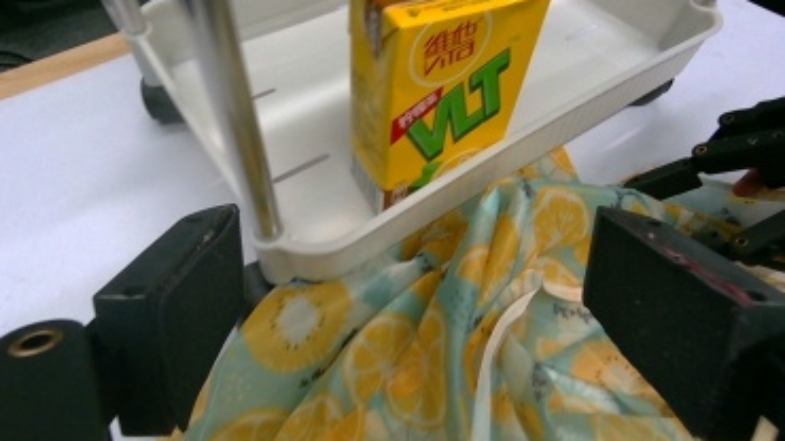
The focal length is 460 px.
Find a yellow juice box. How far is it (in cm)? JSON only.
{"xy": [448, 13], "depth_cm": 15.6}
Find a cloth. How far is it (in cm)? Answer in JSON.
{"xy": [440, 357], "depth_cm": 18.1}
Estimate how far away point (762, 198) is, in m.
0.264
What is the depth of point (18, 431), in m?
0.048
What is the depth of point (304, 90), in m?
0.289
